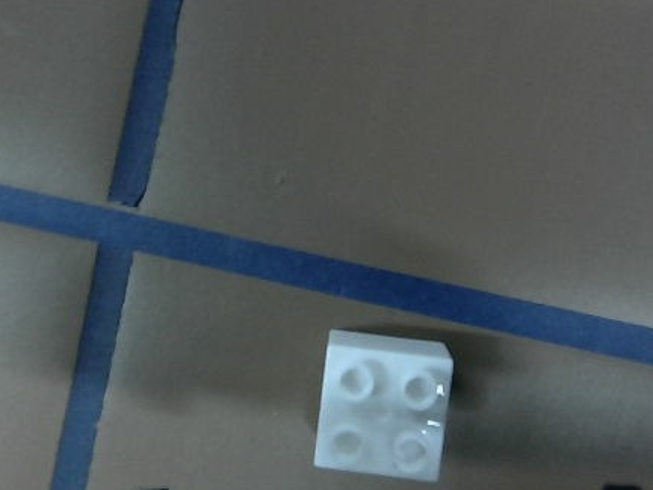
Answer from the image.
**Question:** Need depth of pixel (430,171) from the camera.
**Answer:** 19.0 cm

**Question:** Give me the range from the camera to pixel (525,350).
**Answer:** 19.2 cm

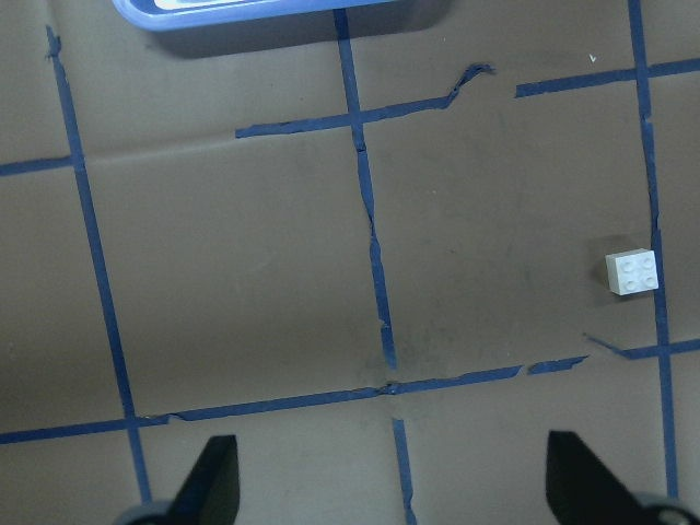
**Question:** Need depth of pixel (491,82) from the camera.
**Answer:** 42.2 cm

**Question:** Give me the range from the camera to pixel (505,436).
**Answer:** 45.7 cm

